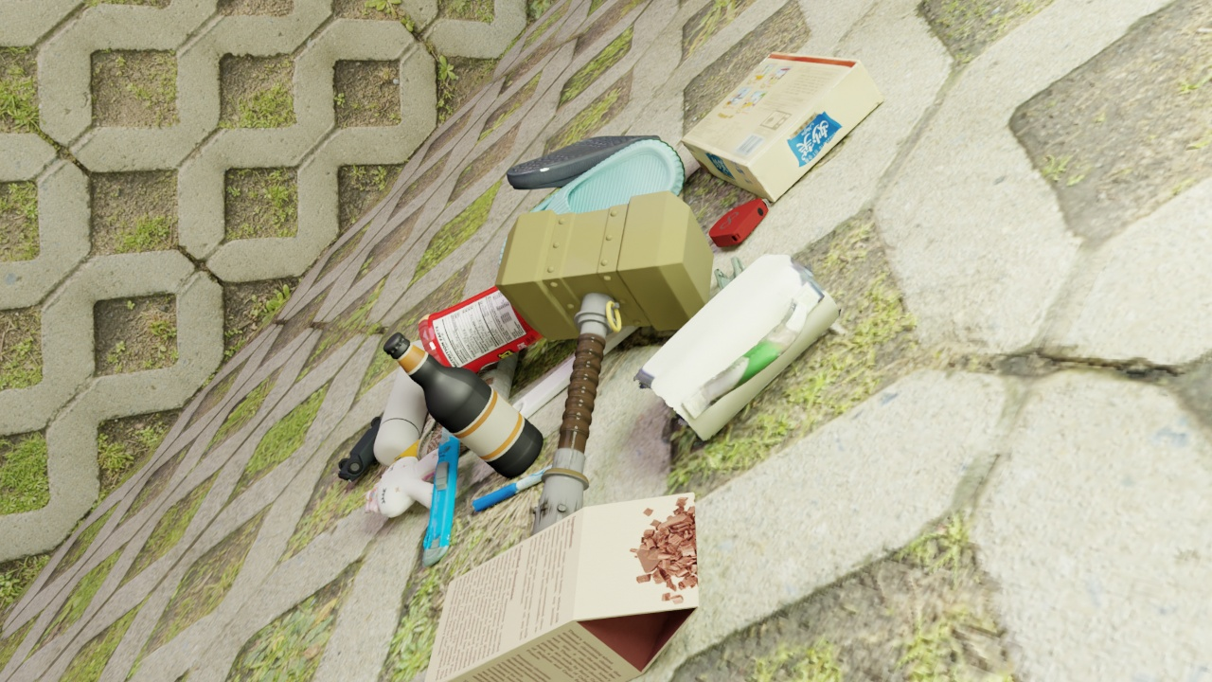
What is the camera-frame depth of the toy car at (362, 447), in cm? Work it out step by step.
Edges: (381, 418), (337, 474)
Real span across the view ≈ 9.4 cm
Span in the image = √((381 - 337)² + (474 - 418)²) = 71 px
Focal length ≈ 870 px
Distance = focal length · real span / span in the image = 870 · 9.4 / 71 = 115.2 cm
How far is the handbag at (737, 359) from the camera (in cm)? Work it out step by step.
Edges: (667, 406), (811, 273)
Real span across the view ≈ 14.5 cm
Span in the image = √((811 - 667)² + (406 - 273)²) = 196 px
Distance = focal length · real span / span in the image = 870 · 14.5 / 196 = 64.4 cm
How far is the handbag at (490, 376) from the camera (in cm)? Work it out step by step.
Edges: (419, 450), (520, 357)
Real span across the view ≈ 16.4 cm
Span in the image = √((520 - 419)² + (450 - 357)²) = 137 px
Distance = focal length · real span / span in the image = 870 · 16.4 / 137 = 104.1 cm
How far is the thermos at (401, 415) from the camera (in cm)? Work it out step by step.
Edges: (407, 374), (383, 465)
Real span across the view ≈ 12.4 cm
Span in the image = √((407 - 383)² + (465 - 374)²) = 94 px
Distance = focal length · real span / span in the image = 870 · 12.4 / 94 = 114.8 cm
